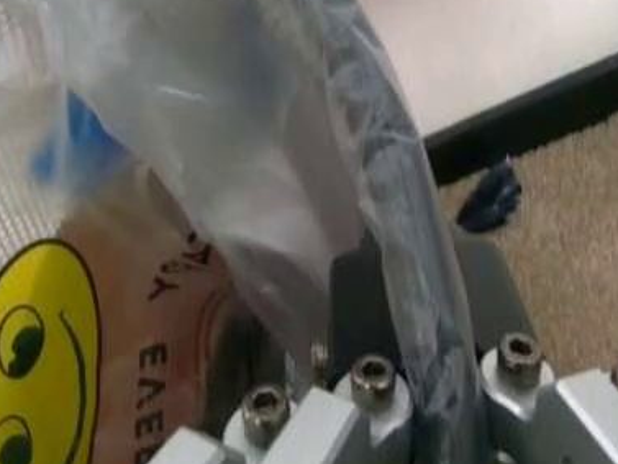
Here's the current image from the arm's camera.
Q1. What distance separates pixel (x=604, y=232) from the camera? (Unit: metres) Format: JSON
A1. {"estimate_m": 0.413}

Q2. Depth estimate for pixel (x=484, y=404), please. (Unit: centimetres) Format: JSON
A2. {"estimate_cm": 9.0}

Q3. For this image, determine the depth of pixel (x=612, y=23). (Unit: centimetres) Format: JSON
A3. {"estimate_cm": 40.5}

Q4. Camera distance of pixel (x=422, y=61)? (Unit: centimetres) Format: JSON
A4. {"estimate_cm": 43.5}

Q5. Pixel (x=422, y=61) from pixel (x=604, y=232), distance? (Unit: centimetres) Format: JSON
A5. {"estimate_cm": 18.0}

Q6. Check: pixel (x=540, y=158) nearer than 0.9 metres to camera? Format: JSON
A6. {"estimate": true}

